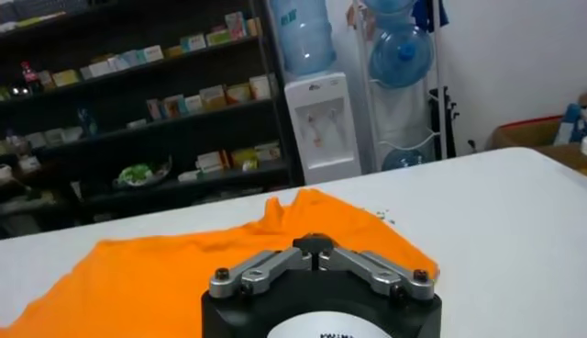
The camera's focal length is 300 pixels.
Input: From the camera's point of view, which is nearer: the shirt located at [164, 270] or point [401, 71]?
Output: The shirt located at [164, 270].
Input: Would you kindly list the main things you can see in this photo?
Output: I can see an orange cloth on a white table, a black and silver gripper, a white water dispenser, large blue water bottles on a rack, and dark shelves holding small boxes.
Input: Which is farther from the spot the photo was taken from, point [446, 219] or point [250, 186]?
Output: Point [250, 186].
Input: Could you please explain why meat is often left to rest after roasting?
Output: Resting lets the juices settle back through the meat so that less is lost when it is carved.
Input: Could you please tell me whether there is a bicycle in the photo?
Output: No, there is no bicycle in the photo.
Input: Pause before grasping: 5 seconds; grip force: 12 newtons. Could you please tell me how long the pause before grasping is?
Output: The pause before grasping is 5 seconds.
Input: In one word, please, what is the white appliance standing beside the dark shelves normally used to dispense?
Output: Water
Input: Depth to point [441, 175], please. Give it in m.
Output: About 0.50 m.
